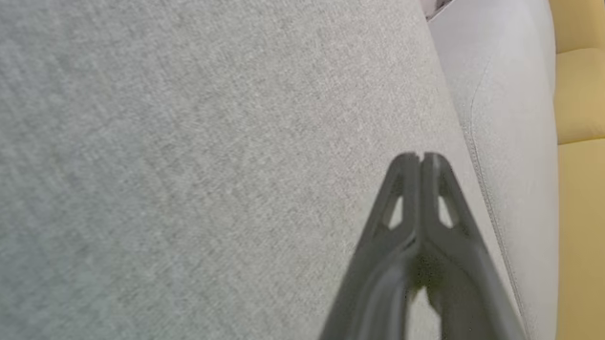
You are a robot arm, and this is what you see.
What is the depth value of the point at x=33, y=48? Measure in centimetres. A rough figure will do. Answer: 11 centimetres
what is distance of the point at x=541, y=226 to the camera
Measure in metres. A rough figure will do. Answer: 0.75 metres
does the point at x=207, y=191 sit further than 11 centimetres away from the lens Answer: Yes
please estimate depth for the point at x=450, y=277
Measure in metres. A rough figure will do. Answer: 0.07 metres
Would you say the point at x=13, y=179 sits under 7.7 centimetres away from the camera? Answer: No
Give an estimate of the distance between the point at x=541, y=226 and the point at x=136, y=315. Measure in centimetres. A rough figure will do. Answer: 77 centimetres
